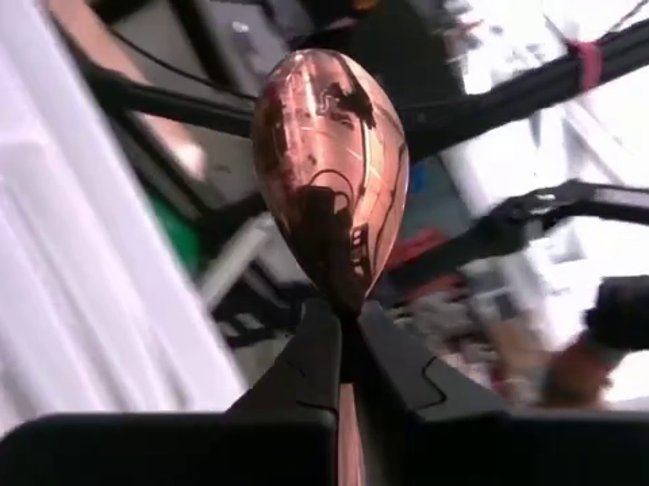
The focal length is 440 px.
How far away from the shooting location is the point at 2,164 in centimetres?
26.1

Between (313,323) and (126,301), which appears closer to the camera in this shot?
(313,323)

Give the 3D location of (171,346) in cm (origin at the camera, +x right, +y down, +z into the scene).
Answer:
(-13.3, 8.9, 37.0)

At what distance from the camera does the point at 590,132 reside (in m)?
3.337

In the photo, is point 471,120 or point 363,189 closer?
point 363,189

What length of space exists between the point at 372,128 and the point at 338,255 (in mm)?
30

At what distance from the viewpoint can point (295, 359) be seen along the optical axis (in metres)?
0.072

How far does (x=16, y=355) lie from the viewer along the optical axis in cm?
23.8

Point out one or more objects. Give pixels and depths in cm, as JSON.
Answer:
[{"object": "copper spoon", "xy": [331, 170], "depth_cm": 9.5}]

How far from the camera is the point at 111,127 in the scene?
0.422 m

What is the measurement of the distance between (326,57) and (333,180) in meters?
0.032

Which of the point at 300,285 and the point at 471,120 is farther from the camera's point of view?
the point at 300,285

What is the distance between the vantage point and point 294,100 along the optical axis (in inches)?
3.89

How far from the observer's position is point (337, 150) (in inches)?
3.80

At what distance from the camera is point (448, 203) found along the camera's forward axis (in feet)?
13.326

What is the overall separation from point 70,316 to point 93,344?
29mm

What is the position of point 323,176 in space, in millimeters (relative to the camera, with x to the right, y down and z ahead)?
(0, -14, 95)

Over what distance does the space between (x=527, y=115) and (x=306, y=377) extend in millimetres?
452
